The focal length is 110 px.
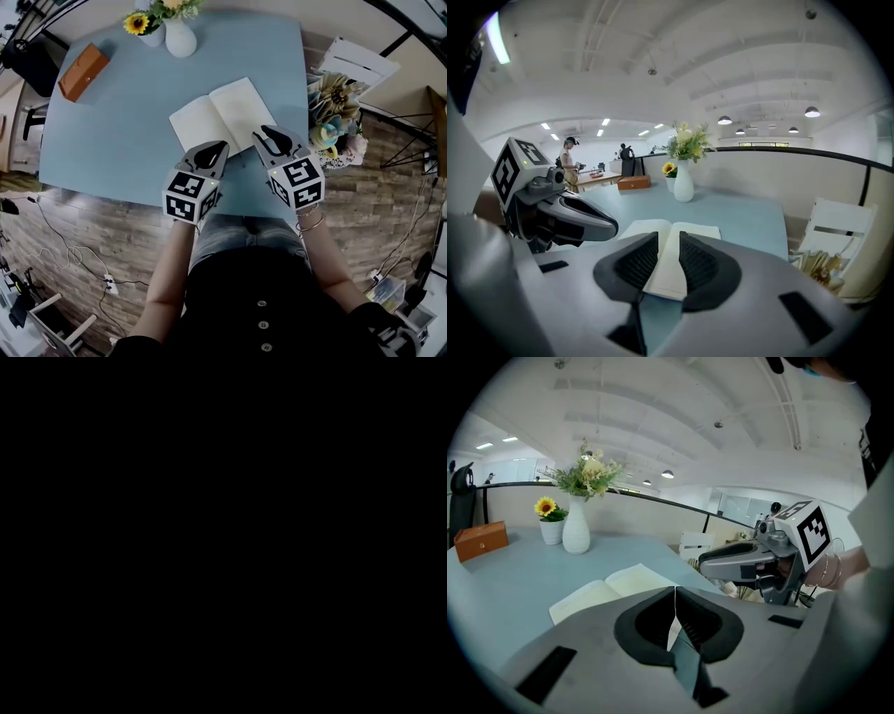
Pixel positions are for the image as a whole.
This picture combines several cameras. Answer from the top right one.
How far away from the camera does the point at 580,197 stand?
14.1cm

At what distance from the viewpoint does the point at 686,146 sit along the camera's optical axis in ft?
1.25

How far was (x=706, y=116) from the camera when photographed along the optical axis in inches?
173.22

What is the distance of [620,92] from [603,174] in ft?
7.26

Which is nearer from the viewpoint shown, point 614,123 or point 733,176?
point 733,176

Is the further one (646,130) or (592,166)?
(646,130)

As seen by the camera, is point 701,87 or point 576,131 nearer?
point 701,87

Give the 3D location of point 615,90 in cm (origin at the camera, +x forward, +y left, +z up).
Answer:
(203.0, 138.6, 233.3)

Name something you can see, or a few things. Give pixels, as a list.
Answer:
- black rail (824,154)

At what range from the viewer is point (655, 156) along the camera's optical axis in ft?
3.41

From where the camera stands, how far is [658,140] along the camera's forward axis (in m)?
5.70

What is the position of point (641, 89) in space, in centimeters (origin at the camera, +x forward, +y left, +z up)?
(246.3, 82.6, 268.5)

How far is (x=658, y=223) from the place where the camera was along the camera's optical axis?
0.33 m

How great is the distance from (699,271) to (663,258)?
0.18 metres

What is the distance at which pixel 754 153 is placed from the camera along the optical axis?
1.457 ft

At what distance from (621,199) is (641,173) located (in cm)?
72.7

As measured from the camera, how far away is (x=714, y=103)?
139.52 inches

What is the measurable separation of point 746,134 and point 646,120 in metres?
4.34
